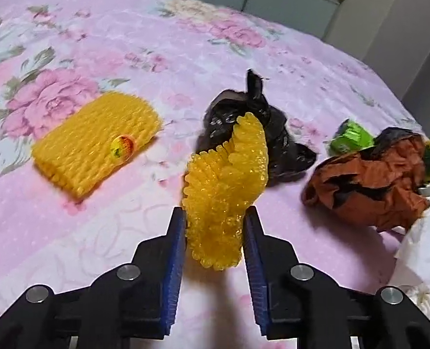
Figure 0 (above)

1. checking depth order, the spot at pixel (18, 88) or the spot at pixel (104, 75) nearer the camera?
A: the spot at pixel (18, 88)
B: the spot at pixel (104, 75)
A
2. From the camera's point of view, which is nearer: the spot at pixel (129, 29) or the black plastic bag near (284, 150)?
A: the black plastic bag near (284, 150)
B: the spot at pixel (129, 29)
A
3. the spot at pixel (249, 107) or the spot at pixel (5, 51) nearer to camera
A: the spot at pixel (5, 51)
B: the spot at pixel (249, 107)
B
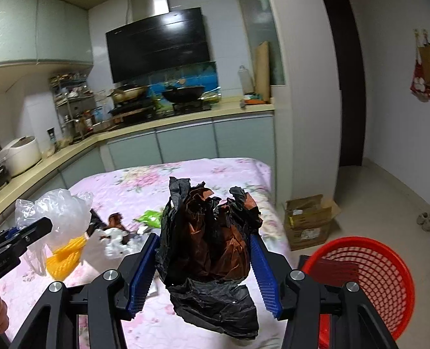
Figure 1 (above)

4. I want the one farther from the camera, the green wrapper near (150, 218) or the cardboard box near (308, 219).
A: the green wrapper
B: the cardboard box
B
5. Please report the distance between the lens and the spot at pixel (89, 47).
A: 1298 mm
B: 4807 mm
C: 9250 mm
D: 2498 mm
A
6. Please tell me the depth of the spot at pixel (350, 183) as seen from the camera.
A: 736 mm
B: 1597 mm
B
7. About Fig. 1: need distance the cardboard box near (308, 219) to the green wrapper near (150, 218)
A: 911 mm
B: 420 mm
A
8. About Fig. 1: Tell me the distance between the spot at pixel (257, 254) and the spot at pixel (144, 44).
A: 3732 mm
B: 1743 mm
B
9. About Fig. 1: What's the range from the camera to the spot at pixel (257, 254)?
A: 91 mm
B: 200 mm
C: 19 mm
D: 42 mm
A
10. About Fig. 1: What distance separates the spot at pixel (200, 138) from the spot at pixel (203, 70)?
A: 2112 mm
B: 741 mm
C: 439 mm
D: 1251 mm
B
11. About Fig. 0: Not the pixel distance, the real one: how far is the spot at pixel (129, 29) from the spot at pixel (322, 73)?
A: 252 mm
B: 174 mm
A
